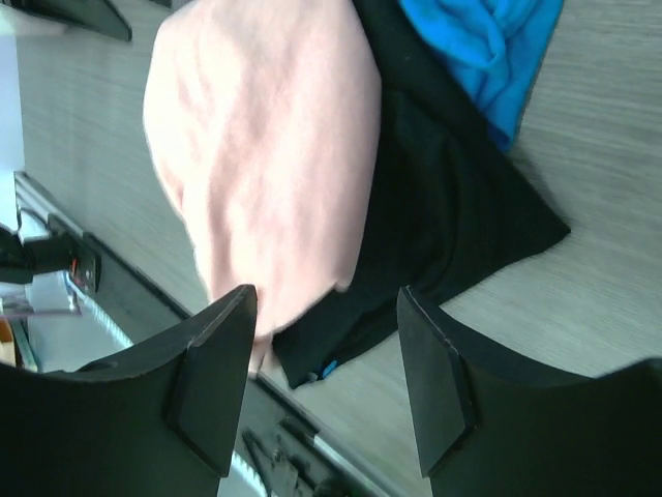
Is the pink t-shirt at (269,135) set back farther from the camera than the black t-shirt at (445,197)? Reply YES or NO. YES.
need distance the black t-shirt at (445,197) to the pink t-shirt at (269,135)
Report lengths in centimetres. 11.2
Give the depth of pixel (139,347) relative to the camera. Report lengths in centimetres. 8.8
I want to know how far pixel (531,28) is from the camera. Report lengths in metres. 0.208
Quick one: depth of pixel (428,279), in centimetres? 22.2
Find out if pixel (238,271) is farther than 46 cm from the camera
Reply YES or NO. NO.
